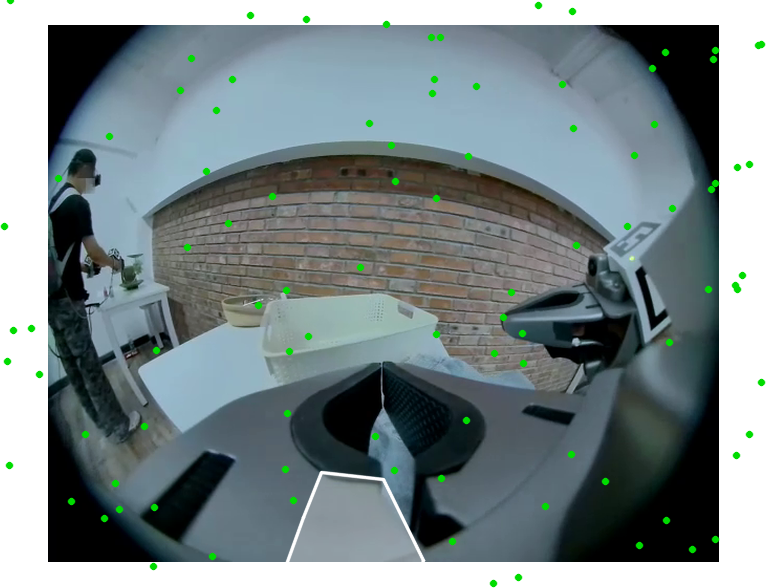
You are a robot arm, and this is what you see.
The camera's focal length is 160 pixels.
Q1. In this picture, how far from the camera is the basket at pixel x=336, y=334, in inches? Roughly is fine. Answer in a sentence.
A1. The basket at pixel x=336, y=334 is at a depth of 19 inches.

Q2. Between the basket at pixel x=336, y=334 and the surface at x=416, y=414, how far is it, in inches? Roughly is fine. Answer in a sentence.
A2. The surface at x=416, y=414 and the basket at pixel x=336, y=334 sit about 17 inches from each other.

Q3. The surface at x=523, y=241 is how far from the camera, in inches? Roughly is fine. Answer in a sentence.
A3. From the look of it, the surface at x=523, y=241 is 23 inches from the camera.

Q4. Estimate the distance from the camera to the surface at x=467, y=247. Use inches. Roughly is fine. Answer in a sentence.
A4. The camera is separated from the surface at x=467, y=247 by 24 inches.

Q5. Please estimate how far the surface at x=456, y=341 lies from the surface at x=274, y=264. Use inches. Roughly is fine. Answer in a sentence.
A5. The distance separating the surface at x=456, y=341 and the surface at x=274, y=264 is roughly 37 inches.

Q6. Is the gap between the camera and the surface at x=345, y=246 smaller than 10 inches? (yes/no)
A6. no

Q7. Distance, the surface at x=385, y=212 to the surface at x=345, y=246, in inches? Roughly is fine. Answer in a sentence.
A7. The distance separating the surface at x=385, y=212 and the surface at x=345, y=246 is roughly 9 inches.

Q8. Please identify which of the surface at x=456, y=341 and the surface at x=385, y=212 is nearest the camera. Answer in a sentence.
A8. Of the surface at x=456, y=341 and the surface at x=385, y=212, the camera is closer to the surface at x=385, y=212.

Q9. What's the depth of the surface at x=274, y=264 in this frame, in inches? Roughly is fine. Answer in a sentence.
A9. In this image, the depth of the surface at x=274, y=264 is roughly 26 inches.

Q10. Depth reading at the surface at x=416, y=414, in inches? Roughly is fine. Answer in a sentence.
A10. The distance between the lens and the surface at x=416, y=414 is 3 inches.

